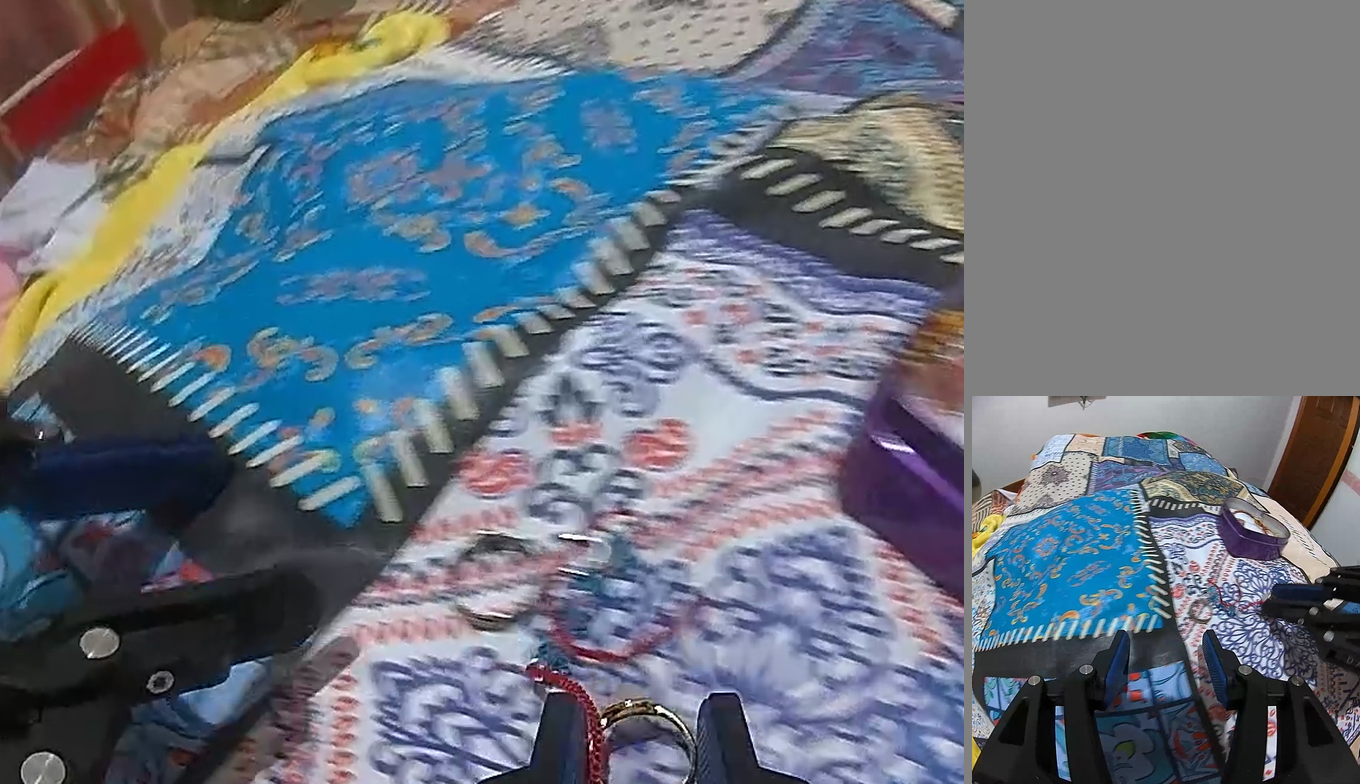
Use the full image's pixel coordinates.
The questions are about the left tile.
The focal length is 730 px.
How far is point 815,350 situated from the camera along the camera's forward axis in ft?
0.598

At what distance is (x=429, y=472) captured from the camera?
0.176 metres

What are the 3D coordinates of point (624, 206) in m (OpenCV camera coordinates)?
(0.044, -0.062, 0.233)

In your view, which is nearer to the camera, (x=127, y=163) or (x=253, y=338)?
(x=253, y=338)

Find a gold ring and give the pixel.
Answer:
[648, 745]

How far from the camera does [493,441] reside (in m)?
0.178

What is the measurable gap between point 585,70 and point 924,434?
0.849ft

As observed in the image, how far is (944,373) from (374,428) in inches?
5.13

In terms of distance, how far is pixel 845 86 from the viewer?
350 mm

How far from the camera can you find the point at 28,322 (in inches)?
15.73

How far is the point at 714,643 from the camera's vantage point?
0.127m

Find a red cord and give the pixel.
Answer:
(597, 780)

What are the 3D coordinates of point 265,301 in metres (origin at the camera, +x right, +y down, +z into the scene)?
(-0.066, -0.029, 0.217)

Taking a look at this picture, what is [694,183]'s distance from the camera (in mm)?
222

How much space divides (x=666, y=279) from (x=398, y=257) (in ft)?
0.273

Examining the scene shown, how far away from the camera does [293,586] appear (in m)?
0.133

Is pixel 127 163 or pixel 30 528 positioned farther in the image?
pixel 127 163

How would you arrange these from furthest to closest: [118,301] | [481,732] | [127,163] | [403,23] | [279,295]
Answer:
[127,163] > [403,23] > [118,301] > [279,295] > [481,732]

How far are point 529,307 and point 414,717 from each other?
0.380ft
